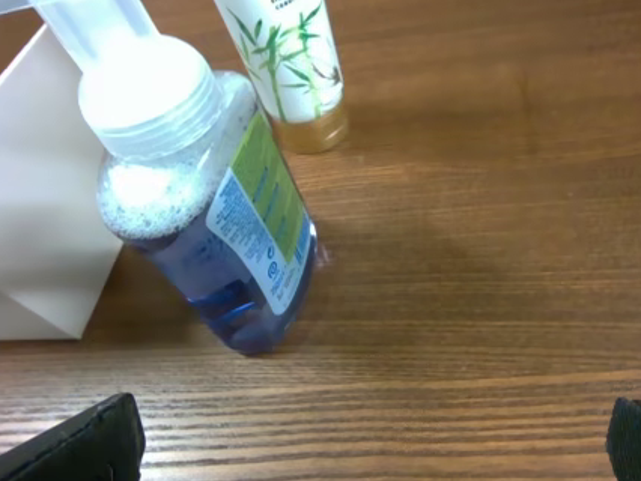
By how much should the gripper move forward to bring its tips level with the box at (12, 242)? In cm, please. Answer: 11.0
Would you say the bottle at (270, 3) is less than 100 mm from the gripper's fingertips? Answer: no
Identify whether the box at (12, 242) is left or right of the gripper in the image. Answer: left
